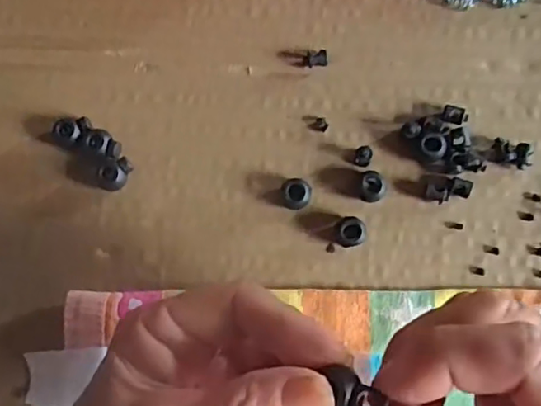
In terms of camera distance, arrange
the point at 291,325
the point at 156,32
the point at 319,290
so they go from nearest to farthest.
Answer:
the point at 291,325 → the point at 319,290 → the point at 156,32

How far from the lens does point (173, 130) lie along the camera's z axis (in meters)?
0.309

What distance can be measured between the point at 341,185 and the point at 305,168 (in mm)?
20

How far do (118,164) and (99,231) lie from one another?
0.120 ft

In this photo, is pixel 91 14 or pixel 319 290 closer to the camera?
pixel 319 290

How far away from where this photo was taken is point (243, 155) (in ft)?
0.998

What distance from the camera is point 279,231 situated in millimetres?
296

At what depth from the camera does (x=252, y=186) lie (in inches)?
11.87

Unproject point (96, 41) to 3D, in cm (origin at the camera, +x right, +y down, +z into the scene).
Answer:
(-9.4, -8.7, 31.8)

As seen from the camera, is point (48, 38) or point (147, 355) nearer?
point (147, 355)

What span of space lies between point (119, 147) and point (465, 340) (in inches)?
8.06

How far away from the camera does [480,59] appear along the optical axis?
30.0cm

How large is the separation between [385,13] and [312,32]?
0.039 metres

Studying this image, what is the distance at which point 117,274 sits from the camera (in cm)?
30.3

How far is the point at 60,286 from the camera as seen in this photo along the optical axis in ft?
0.998

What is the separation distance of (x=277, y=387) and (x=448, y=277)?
142 mm

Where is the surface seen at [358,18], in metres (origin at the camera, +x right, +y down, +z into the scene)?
(0.046, -0.097, 0.307)

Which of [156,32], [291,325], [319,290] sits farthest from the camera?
[156,32]

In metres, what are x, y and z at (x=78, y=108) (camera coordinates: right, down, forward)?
(-0.102, -0.050, 0.313)

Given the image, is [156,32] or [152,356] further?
[156,32]

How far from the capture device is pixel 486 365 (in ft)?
0.509

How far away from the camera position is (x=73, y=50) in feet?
1.043
